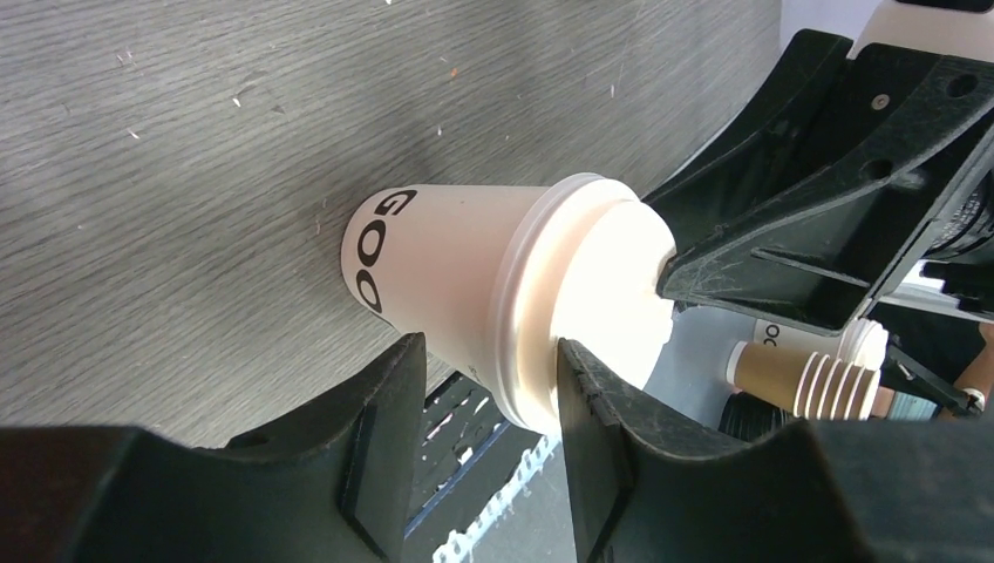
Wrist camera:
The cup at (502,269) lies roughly 23 mm from the fingertips.
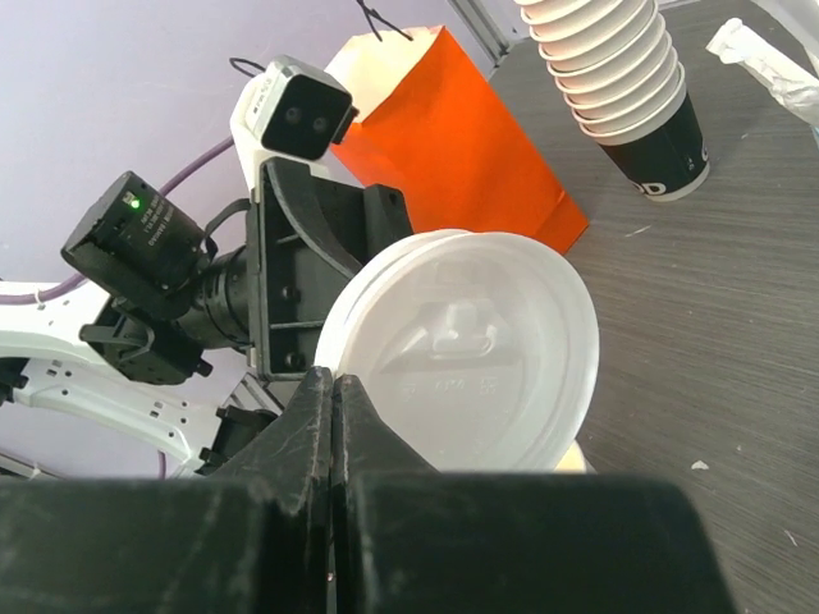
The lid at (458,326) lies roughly 43 mm from the fingertips.
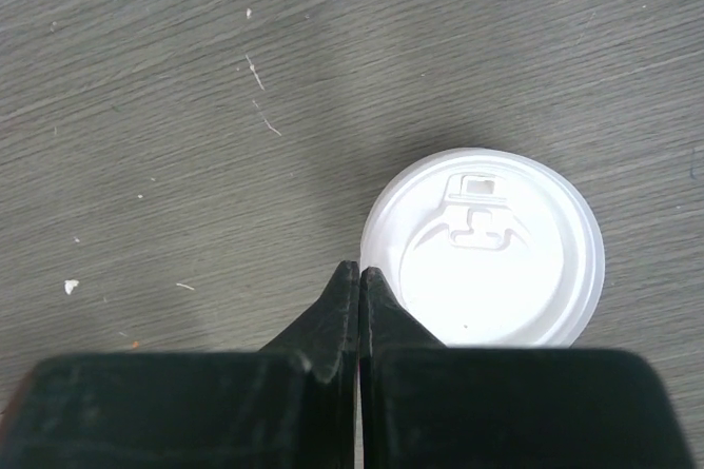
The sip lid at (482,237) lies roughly 54 mm from the fingertips.
